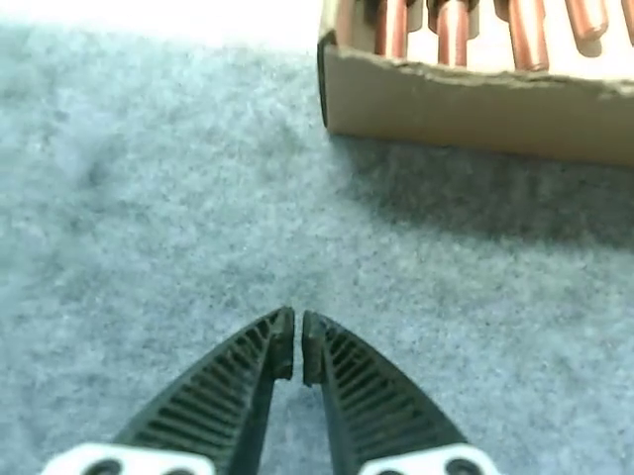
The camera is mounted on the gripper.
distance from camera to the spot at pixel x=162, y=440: 7.9 centimeters
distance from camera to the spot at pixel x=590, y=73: 15.1 centimeters
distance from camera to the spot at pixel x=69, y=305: 13.9 centimeters
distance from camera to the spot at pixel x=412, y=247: 14.2 centimeters
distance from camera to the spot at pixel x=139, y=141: 14.8 centimeters
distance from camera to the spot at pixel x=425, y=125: 13.1 centimeters
